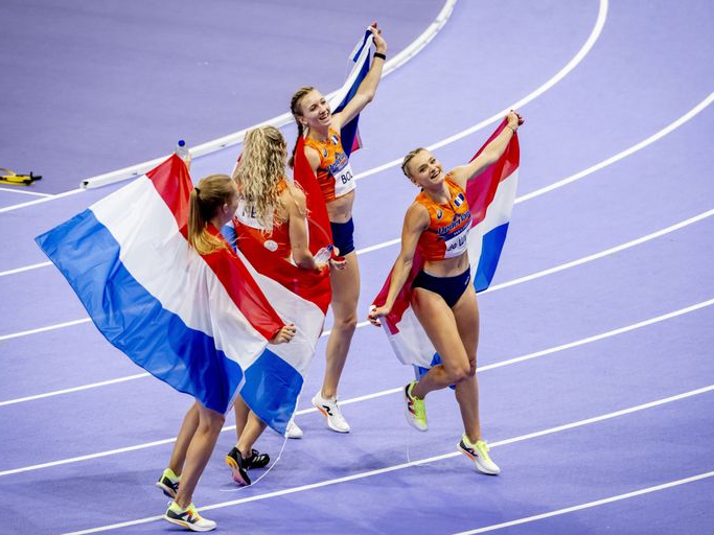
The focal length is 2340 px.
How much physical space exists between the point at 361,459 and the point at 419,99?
11735mm

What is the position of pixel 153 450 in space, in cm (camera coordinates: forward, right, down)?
(1705, -148, 134)

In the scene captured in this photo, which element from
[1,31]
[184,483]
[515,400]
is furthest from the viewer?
[1,31]

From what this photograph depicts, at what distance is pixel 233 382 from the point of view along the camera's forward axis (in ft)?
48.2

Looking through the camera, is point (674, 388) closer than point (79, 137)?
Yes

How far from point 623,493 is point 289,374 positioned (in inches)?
95.5

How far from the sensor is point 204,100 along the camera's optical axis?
95.2ft

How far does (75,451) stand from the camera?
1699 centimetres

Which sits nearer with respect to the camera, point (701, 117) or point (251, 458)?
point (251, 458)

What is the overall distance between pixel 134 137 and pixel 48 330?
7296 millimetres

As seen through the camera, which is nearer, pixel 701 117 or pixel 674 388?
pixel 674 388

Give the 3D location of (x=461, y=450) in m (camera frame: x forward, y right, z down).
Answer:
(16.75, 0.75, 1.31)

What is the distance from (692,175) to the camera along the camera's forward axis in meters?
24.4

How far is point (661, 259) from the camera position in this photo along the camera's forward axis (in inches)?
859

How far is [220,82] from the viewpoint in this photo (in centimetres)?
3011

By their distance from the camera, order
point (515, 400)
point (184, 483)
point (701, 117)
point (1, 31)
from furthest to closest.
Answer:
point (1, 31), point (701, 117), point (515, 400), point (184, 483)

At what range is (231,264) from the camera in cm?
1448

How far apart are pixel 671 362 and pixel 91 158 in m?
9.36

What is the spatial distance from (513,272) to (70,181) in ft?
19.2

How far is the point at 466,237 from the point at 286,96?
1271 centimetres

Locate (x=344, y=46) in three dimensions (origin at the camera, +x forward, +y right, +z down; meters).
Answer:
(31.63, -0.17, -2.99)

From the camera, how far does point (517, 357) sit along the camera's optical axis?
1934 centimetres

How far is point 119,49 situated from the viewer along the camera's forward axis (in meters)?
31.7
